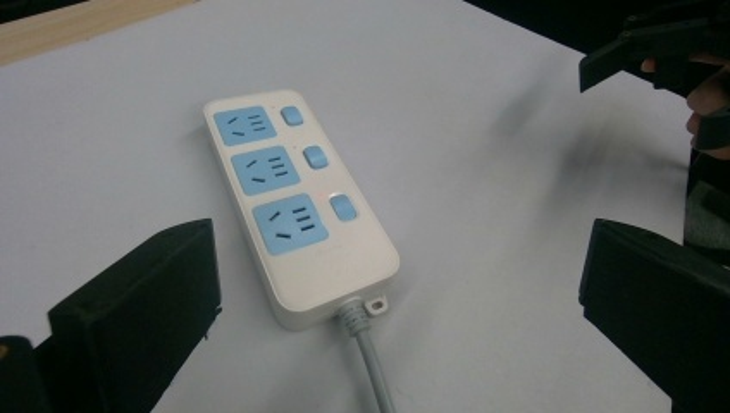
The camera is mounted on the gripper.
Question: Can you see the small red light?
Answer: No.

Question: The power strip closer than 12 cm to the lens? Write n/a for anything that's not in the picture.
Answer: No.

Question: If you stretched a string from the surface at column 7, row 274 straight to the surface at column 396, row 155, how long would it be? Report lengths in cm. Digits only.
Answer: 24.8

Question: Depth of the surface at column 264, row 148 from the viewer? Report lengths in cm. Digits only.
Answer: 23.9

